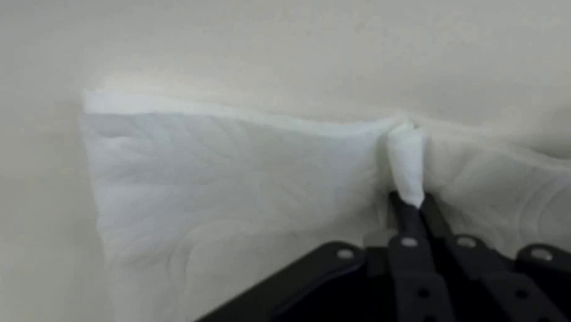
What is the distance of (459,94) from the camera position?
5.72 inches

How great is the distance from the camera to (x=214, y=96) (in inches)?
6.15

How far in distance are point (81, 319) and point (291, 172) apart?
0.13 m

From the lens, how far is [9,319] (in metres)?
0.22

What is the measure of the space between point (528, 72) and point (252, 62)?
8.8 cm

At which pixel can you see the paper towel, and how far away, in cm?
(236,195), 16.8 cm

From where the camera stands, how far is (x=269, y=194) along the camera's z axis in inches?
6.51

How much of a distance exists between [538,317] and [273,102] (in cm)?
10.1

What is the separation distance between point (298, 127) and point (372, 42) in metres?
0.04

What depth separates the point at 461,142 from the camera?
0.491 feet

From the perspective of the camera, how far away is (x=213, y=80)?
15.4 cm

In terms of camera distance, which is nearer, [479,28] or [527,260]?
[527,260]

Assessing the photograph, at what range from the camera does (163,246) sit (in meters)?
0.18

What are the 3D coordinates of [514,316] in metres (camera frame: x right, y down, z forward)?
(0.045, 0.031, 0.086)

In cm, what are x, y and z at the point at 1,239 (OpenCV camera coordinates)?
(-11.5, 3.2, 19.7)

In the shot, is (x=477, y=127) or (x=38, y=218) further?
(x=38, y=218)

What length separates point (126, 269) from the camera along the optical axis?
0.19 meters

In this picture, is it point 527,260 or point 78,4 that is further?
point 78,4
